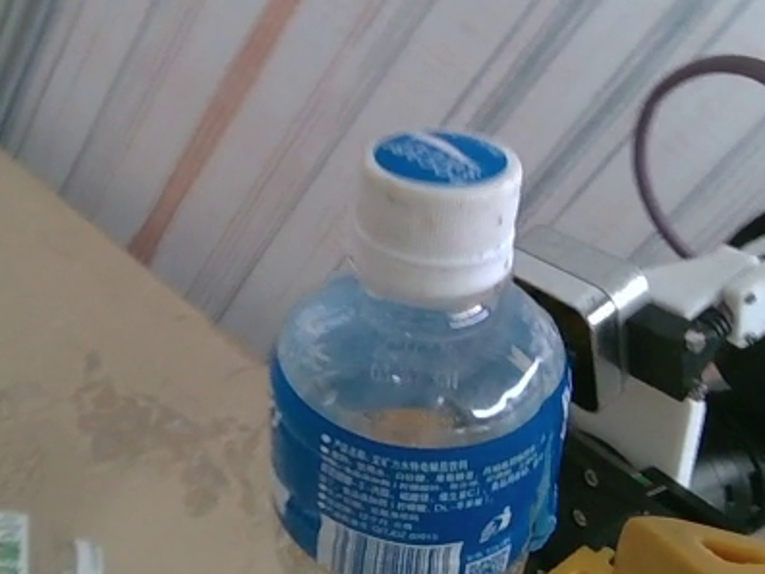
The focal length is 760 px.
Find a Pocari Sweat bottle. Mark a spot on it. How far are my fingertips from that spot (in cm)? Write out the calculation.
Where the fingertips would meet: at (296, 556), depth: about 9.4 cm
Pocari Sweat bottle: at (420, 372), depth: about 15.1 cm
Forward = object depth - fingertip depth = 15.1 - 9.4 = 5.7 cm
Right of the fingertips: about 2.5 cm
Down from the fingertips: about -1.6 cm
Straight-line distance = sqrt(forward^2 + right^2 + down^2) = sqrt(5.7^2 + 2.5^2 + (-1.6)^2) = 6.4 cm
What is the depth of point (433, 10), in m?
0.681
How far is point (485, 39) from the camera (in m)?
0.672
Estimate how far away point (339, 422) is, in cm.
15.2
